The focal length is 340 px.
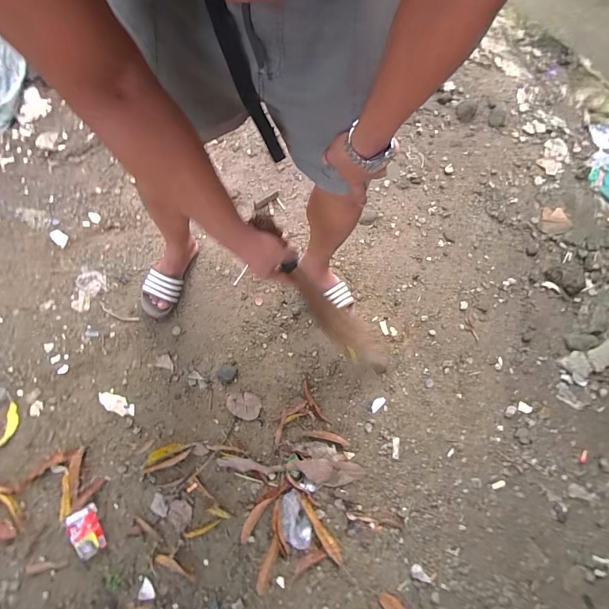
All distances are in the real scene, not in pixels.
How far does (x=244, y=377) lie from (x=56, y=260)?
28.00 inches

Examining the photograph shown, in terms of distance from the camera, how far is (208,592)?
0.836 metres

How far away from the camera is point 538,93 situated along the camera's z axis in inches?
54.31

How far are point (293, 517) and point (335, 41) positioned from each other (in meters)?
0.968

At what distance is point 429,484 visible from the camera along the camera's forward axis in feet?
2.981

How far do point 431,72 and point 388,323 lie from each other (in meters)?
0.750

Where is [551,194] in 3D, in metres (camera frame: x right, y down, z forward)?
(0.894, -0.399, 1.213)

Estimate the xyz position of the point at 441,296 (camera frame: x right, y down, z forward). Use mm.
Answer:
(437, -24, 1073)

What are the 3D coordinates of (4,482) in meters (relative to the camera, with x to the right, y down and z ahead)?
(-0.814, 0.482, 0.910)

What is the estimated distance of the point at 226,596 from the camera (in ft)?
2.735

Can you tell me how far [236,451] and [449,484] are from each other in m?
0.582

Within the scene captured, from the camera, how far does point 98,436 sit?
0.939 metres

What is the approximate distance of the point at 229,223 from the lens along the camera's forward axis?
1.570ft

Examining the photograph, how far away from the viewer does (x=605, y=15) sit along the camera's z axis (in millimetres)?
1650

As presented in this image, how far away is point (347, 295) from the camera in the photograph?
1017 mm

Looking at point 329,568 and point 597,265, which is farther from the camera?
point 597,265

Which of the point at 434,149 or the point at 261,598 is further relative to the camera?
the point at 434,149

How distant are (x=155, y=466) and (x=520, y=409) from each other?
1.030 metres

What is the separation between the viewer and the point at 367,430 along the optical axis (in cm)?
93.6

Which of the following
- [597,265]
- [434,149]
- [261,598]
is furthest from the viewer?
[434,149]

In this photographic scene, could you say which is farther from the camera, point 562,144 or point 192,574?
point 562,144

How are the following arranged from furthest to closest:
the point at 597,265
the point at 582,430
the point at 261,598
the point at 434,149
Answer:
the point at 434,149 > the point at 597,265 > the point at 582,430 > the point at 261,598

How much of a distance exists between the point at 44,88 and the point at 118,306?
0.894 metres
